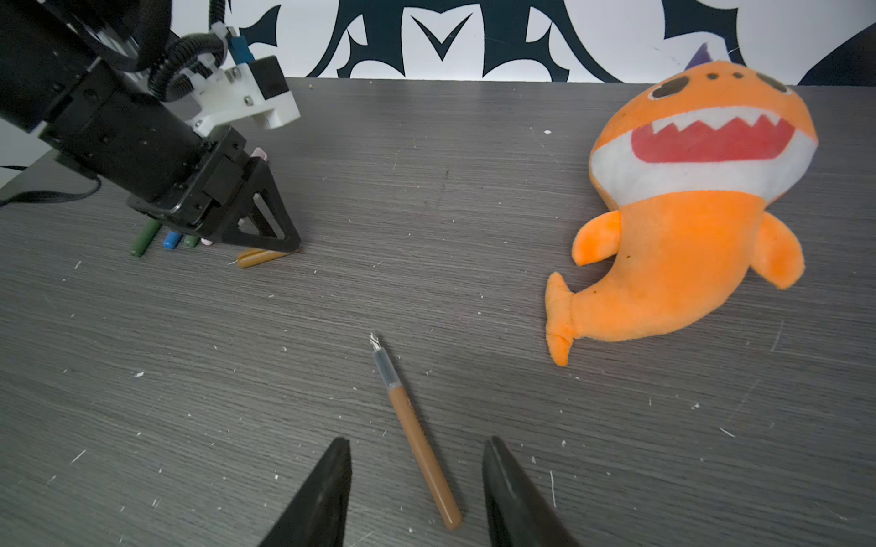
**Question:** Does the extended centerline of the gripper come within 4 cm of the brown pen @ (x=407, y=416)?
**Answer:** No.

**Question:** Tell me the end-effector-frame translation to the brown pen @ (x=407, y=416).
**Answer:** 0.5 cm left; 7.9 cm down; 7.9 cm forward.

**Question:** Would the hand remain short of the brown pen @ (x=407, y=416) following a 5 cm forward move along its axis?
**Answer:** Yes.

